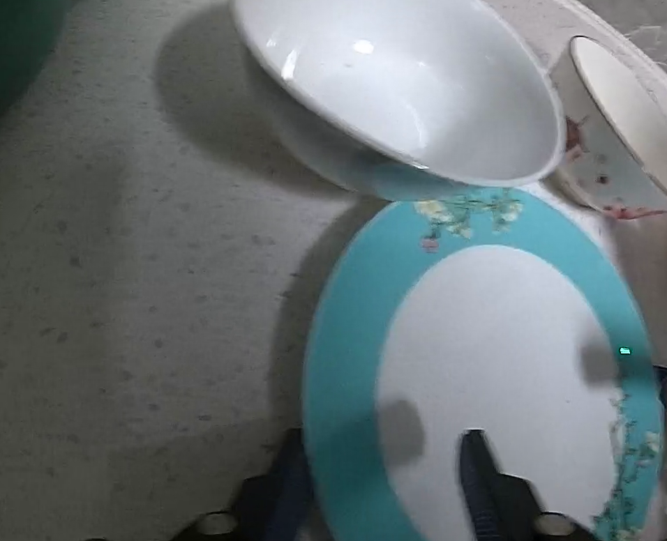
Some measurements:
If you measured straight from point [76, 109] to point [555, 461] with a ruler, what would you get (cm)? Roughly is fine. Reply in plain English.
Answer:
distance from point [76, 109] to point [555, 461] is roughly 31 cm
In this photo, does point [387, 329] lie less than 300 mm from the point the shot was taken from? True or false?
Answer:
True
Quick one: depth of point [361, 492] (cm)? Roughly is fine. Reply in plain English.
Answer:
Seen from the camera, point [361, 492] lies at a depth of 15 cm.
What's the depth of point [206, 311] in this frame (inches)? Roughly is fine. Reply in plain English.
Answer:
The distance from the camera to point [206, 311] is 6 in.
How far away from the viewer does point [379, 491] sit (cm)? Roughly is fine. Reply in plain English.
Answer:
The camera is separated from point [379, 491] by 15 cm.
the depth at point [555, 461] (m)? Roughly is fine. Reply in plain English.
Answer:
Along the camera's viewing axis, point [555, 461] is 0.19 m out.
